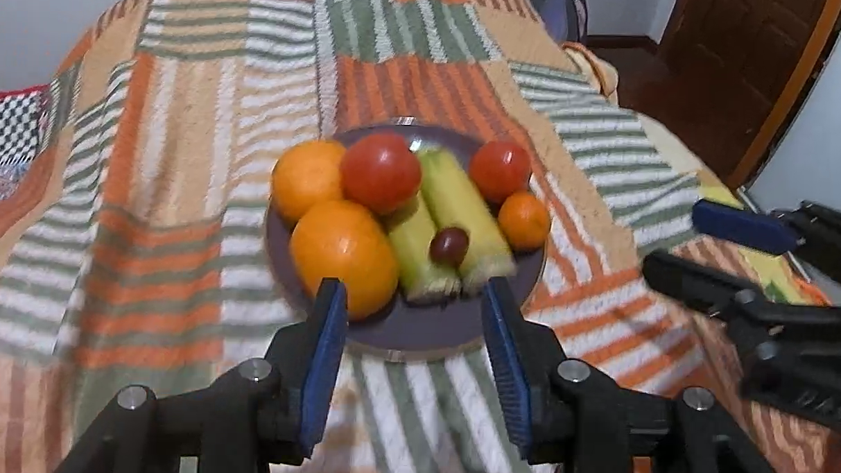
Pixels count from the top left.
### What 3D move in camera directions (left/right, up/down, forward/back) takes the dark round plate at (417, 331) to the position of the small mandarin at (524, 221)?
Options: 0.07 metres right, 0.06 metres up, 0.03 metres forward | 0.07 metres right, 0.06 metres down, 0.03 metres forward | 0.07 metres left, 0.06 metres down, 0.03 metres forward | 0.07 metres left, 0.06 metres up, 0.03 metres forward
0.07 metres right, 0.06 metres up, 0.03 metres forward

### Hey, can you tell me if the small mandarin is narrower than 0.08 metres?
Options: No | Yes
Yes

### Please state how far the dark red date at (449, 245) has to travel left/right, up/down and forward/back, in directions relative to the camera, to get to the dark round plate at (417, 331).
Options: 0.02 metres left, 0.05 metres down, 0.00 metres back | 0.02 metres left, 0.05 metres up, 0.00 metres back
0.02 metres left, 0.05 metres down, 0.00 metres back

